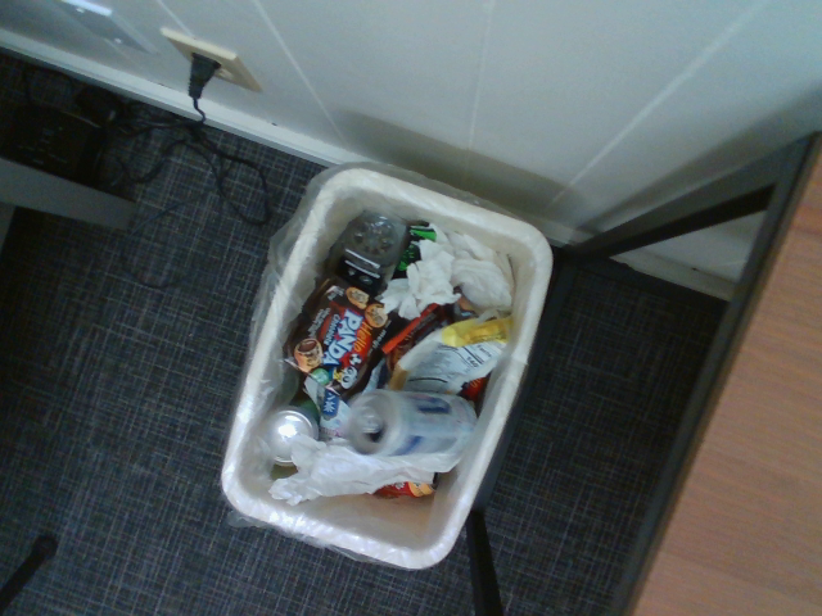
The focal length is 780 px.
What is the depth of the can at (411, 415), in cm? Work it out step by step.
True span ≈ 5.1 cm
Edge pixels: (409, 454), (413, 392)
Span in pixels = √((413 − 409)² + (454 − 392)²) = 62 px
Distance from the camera = focal length × true span ÷ span in pixels = 780 × 5.1 ÷ 62 = 64.2 cm
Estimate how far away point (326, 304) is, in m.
0.719
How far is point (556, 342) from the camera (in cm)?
104.6
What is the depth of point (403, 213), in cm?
72.0
